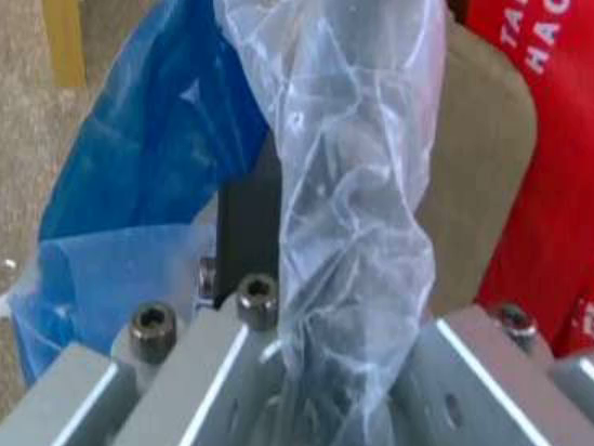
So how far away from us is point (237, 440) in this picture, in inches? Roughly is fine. About 3 in.
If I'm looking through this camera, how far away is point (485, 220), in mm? The depth is 129 mm.
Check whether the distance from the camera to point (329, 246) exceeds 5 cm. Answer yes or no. yes
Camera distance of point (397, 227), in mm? It's about 93 mm away.
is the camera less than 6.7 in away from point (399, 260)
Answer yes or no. yes
